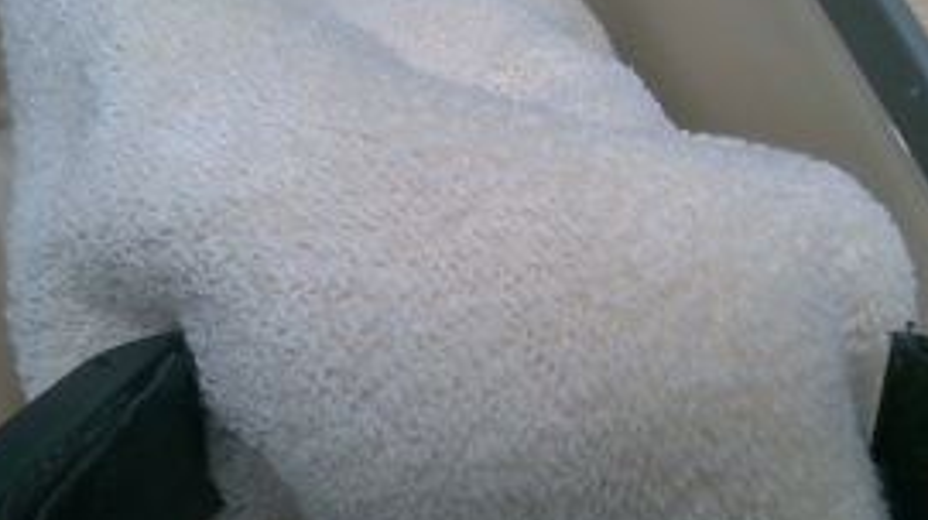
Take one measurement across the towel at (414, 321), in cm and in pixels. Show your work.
Real size ≈ 10.5 cm
Endpoints: (11, 321), (905, 321)
Size in pixels = 905 - 11 = 894 px
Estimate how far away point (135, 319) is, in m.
0.082
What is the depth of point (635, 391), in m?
0.072
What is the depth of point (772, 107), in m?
0.157
